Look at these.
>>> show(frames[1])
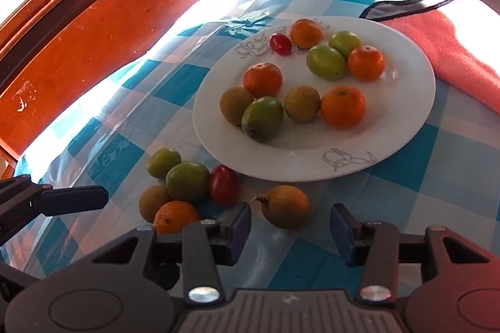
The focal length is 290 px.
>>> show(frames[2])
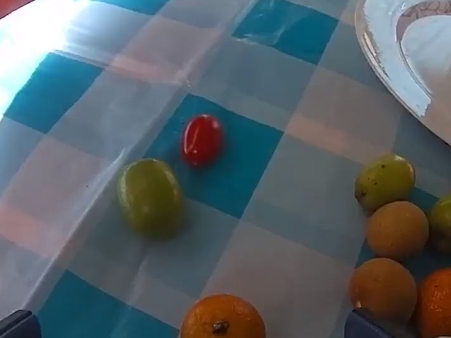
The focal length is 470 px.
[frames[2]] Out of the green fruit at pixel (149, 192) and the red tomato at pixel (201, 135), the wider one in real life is the green fruit.
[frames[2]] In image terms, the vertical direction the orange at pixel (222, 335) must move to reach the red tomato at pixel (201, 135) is up.
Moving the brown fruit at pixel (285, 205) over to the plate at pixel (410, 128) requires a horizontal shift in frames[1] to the right.
